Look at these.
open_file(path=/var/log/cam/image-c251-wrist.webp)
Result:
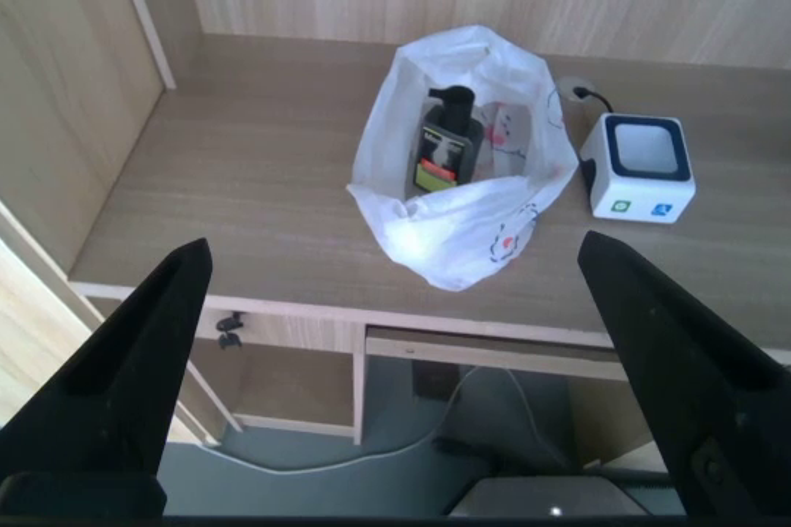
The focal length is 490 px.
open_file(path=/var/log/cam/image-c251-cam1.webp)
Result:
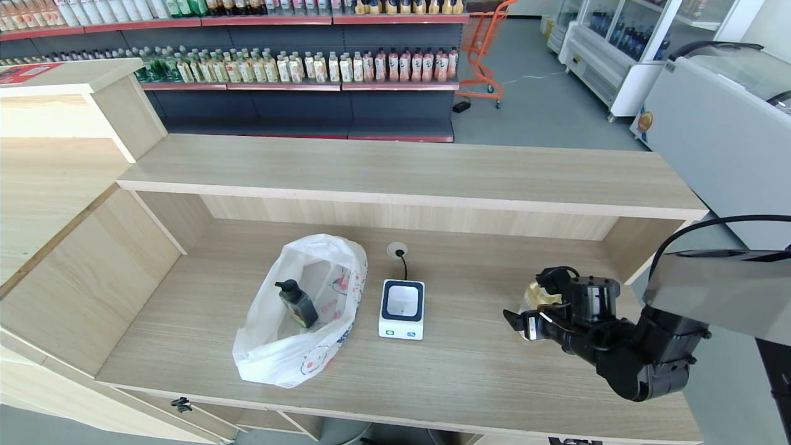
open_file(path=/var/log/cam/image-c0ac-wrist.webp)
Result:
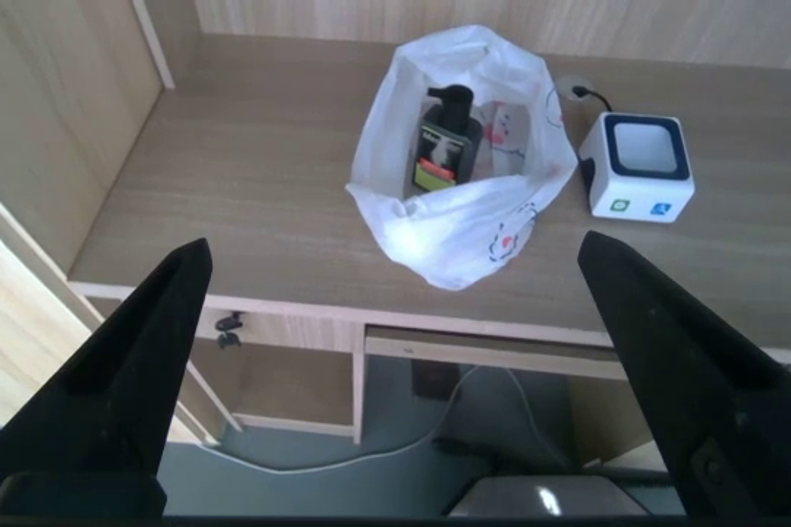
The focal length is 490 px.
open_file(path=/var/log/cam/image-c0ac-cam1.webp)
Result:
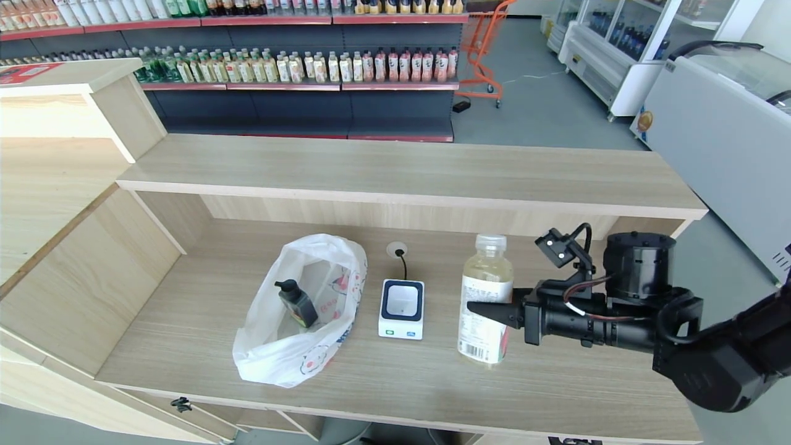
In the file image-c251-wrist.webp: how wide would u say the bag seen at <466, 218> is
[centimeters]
22.0 centimeters.
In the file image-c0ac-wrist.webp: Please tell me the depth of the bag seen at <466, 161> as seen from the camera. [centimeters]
52.0 centimeters.
